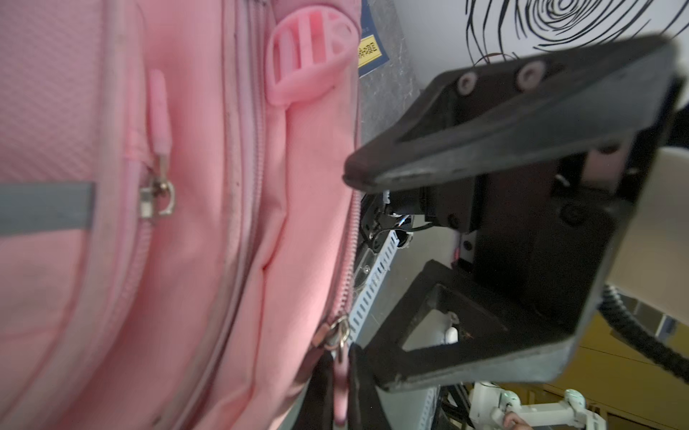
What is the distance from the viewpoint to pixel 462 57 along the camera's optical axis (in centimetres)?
49.9

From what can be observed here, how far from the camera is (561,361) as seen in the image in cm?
9.3

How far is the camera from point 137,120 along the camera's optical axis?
2.68 inches

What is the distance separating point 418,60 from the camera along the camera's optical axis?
0.539 m

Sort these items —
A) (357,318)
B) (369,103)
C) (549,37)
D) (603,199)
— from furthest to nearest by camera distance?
1. (549,37)
2. (369,103)
3. (357,318)
4. (603,199)

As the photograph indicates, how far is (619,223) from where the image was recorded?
2.98 inches

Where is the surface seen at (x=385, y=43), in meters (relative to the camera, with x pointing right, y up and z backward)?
(0.076, 0.286, -0.420)

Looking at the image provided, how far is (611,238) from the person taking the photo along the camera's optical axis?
0.255 ft

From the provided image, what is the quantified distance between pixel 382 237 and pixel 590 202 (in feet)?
1.061

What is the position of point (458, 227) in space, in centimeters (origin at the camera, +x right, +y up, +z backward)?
(6.1, -0.4, -12.5)

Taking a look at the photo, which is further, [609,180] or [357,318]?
[357,318]

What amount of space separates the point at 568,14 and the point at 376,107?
343mm

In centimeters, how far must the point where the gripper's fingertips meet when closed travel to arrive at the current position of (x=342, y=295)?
2.2

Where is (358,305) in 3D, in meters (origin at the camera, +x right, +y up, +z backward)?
(0.025, -0.123, -0.364)

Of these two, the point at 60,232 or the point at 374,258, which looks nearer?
the point at 60,232

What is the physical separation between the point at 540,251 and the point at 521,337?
3.2cm

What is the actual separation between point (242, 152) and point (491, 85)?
95 mm

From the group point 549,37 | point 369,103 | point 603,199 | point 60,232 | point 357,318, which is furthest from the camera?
point 549,37

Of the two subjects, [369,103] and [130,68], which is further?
[369,103]

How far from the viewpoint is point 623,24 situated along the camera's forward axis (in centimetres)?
37.4

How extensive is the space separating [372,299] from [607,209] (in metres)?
0.339

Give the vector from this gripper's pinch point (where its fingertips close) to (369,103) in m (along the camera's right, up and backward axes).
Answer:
(0.045, 0.223, -0.291)

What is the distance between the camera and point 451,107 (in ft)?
0.314

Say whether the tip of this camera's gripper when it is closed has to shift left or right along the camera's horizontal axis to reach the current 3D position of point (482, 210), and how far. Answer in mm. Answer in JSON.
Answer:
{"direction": "right", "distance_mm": 71}

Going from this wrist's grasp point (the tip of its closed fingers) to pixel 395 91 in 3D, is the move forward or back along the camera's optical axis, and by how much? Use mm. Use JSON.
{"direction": "forward", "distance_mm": 353}

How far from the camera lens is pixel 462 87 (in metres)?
0.094

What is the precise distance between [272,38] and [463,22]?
53.3 cm
